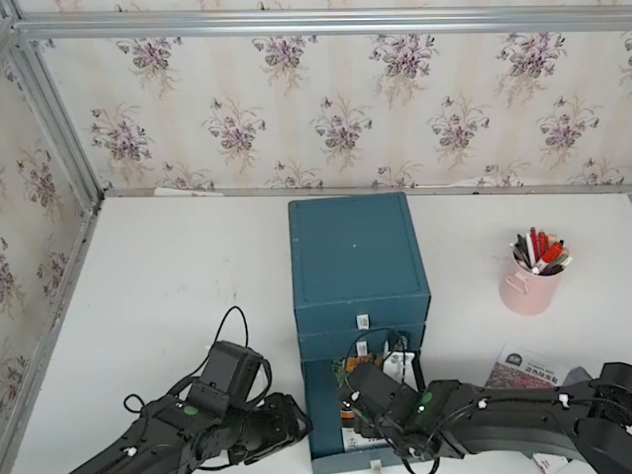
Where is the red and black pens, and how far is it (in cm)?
(534, 249), 100.1 cm
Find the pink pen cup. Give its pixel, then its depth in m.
(527, 292), 0.973 m
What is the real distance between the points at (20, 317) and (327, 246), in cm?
56.8
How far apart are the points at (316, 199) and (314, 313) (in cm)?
19.1
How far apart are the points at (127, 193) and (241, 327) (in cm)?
60.2
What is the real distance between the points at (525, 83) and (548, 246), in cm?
32.3
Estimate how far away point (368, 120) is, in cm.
114.3
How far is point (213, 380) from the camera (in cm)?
67.6
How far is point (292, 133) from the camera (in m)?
1.158
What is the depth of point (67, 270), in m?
1.153
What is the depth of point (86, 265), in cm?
111.8
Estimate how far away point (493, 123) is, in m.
1.160
